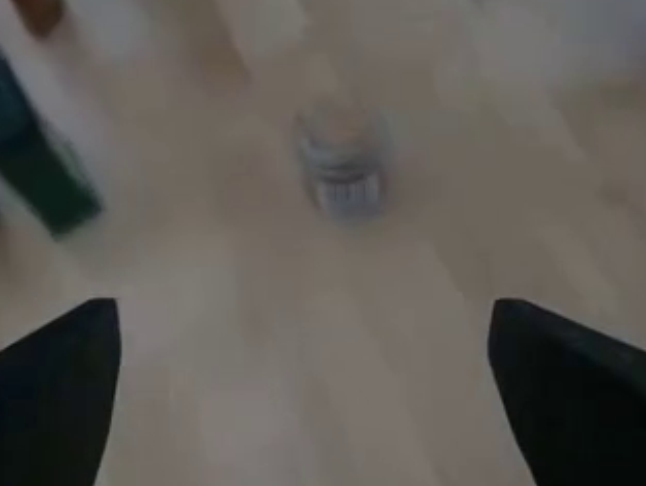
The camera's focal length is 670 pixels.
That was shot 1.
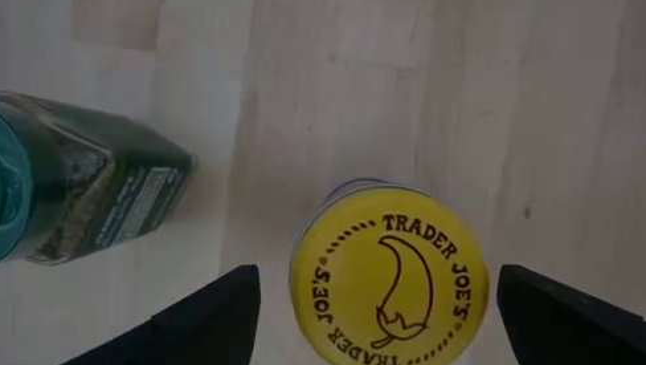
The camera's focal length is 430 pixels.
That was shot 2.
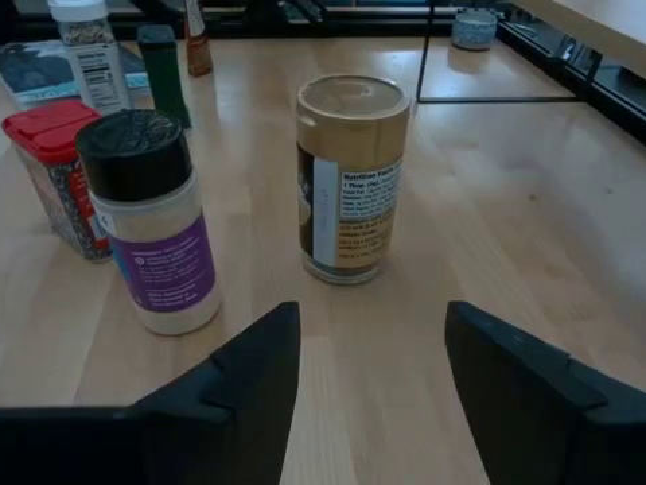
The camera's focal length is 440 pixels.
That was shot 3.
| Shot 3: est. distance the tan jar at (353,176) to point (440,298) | 10.1 cm |
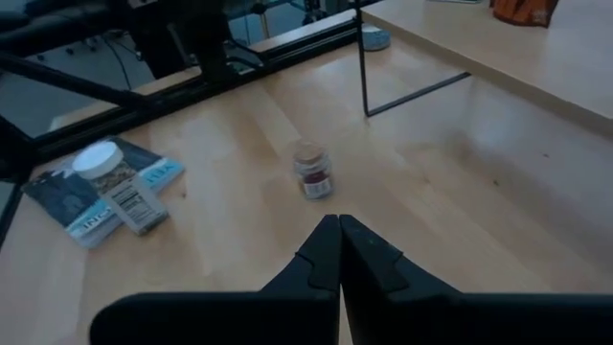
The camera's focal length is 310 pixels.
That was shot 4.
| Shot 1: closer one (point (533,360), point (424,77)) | point (533,360) |
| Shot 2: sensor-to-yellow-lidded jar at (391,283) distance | 10.0 cm |
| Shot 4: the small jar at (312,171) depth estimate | 33.1 cm |
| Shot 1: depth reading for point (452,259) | 31.5 cm |
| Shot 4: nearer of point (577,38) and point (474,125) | point (577,38) |
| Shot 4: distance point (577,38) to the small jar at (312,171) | 24.4 cm |
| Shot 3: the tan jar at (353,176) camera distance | 22.3 cm |
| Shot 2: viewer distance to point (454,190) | 20.5 cm |
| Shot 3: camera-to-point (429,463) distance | 19.4 cm |
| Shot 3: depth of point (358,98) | 22.8 cm |
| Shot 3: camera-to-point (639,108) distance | 44.7 cm |
